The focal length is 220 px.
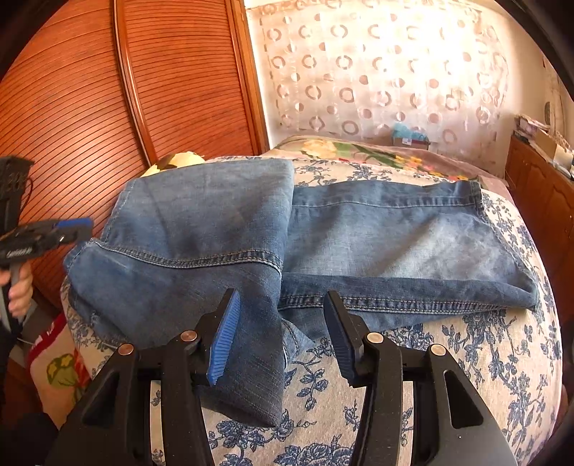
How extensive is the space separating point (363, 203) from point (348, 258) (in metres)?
0.09

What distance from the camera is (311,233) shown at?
22.0 cm

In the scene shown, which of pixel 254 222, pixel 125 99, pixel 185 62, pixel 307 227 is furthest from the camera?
pixel 185 62

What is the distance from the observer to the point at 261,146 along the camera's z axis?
4.525 feet

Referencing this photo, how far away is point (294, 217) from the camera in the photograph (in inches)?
9.71

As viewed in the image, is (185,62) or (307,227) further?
(185,62)

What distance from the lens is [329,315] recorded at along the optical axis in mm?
102

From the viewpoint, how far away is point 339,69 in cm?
146.5

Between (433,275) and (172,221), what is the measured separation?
266 millimetres

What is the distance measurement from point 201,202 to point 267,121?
2.29m

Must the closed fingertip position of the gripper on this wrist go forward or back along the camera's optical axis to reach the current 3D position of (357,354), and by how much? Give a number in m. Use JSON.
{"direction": "back", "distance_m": 0.060}

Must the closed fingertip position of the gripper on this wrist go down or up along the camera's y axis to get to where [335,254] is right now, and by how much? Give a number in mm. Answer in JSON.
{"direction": "up", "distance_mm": 22}

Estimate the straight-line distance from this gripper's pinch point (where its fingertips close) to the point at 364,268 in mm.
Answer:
94

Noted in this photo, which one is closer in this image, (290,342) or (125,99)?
(290,342)

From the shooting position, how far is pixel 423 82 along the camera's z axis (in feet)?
3.90

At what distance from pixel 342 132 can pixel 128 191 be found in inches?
79.56

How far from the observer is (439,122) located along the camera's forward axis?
1.33m

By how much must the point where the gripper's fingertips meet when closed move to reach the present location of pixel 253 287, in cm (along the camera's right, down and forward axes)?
(-1.9, -0.5, 1.0)

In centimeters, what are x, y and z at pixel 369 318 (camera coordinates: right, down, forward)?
(6.2, 5.7, 13.8)

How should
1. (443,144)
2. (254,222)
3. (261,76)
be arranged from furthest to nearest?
(261,76) → (443,144) → (254,222)

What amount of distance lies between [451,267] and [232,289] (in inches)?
7.91

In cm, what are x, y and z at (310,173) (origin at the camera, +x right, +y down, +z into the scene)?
(5.0, -11.1, 36.5)

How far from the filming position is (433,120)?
1351 millimetres

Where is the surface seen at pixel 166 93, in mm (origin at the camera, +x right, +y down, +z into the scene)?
(-492, -619, 703)

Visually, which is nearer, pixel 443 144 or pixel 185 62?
pixel 185 62

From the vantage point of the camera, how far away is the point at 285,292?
0.17 metres

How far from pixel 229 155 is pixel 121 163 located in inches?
24.13
